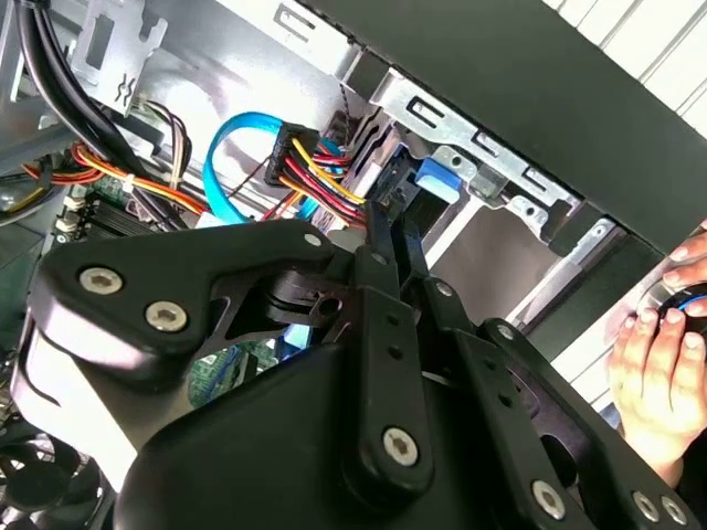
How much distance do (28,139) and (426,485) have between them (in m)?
0.264

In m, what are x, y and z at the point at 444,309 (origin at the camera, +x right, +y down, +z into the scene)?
(0.025, 0.013, 0.117)

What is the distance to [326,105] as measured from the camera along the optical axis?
294 millimetres

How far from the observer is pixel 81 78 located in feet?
0.759

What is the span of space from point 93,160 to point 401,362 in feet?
0.664

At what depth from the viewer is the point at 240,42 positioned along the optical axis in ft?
0.903

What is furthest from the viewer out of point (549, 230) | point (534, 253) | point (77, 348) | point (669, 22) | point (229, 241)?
point (669, 22)

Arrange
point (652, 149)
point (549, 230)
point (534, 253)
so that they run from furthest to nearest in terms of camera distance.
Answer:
point (534, 253)
point (549, 230)
point (652, 149)

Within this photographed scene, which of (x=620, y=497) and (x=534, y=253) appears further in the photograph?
(x=534, y=253)

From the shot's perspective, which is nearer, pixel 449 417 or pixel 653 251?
pixel 449 417

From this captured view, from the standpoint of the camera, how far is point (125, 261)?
7.6 cm

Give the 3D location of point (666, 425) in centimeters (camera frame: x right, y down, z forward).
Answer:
(27.6, 14.4, 38.0)

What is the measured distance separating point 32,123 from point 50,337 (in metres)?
0.212

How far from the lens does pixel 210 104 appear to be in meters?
0.294

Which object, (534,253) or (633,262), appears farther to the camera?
(534,253)

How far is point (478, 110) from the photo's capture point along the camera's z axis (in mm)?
132

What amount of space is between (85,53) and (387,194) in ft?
0.598

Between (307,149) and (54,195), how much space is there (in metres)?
0.230

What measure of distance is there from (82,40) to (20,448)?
0.980 feet

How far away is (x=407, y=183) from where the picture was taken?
0.539 ft

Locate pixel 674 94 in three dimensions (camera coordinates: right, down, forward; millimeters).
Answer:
(222, -116, 298)

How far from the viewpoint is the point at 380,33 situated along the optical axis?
0.122 metres

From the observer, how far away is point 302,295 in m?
0.112
